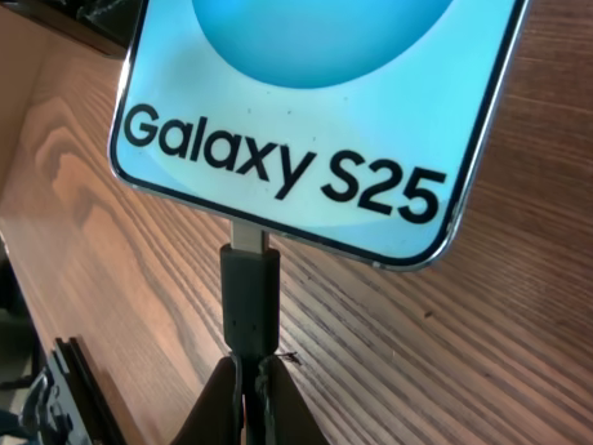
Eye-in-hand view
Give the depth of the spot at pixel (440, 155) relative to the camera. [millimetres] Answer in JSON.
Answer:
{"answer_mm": 69}
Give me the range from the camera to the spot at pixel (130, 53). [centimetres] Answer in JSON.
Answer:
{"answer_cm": 8.4}
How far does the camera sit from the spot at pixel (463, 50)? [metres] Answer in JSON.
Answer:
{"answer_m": 0.068}
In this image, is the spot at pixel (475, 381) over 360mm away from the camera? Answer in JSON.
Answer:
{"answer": false}
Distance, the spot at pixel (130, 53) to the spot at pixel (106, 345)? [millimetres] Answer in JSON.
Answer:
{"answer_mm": 319}
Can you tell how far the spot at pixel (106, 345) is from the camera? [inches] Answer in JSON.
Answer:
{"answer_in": 13.4}
